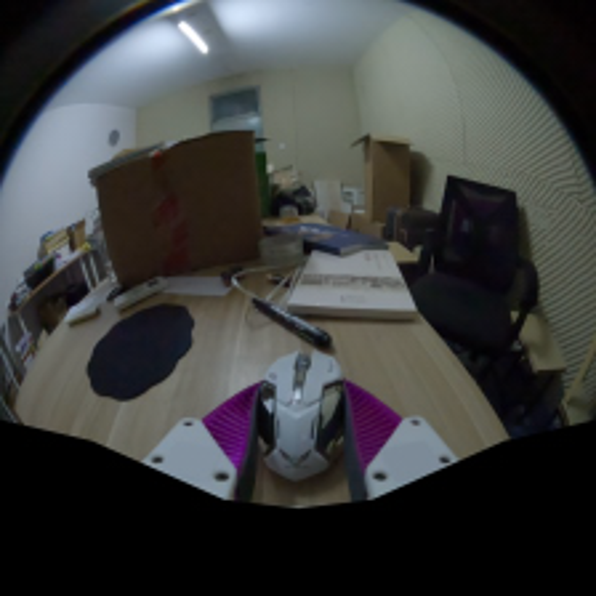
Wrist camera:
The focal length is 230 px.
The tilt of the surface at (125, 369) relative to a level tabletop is 1°.
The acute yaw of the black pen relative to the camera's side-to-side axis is 45°.
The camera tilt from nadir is 60°.
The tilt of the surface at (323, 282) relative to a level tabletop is 2°.
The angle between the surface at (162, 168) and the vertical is 1°.
